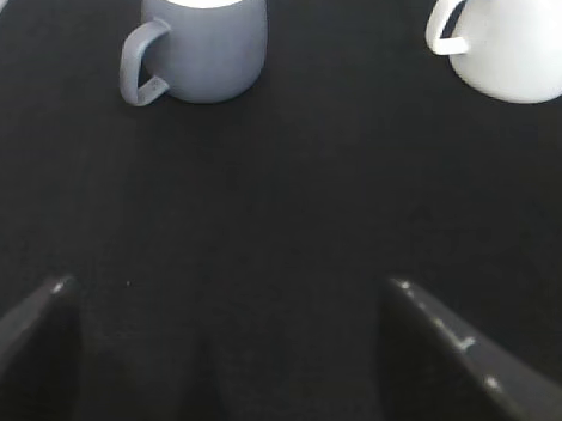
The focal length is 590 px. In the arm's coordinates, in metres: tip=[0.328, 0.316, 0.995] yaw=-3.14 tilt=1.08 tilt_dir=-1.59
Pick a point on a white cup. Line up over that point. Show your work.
White cup: at (530, 14)
Where the gripper would land: below the image
Offset right in the image ≈ 0.199 m
Offset up in the image ≈ 0.265 m
Image right, in the arm's axes = (cos(yaw), sin(yaw)) = (cos(-3.14), sin(-3.14)) = (-1.000, -0.002)
Image up, in the arm's axes = (-sin(yaw), cos(yaw)) = (0.002, -1.000)
Move = offset right × image right + offset up × image up = 0.199 × (-1.000, -0.002) + 0.265 × (0.002, -1.000) = (-0.198, -0.265) m
New position = tip + move = (0.328, 0.316) + (-0.198, -0.265) = (0.130, 0.051) m
Length of the move = √((-0.198)² + (-0.265)²) = 0.331 m
Lined up already (within 0.02 m)? 0.331 ≥ 0.02, so no
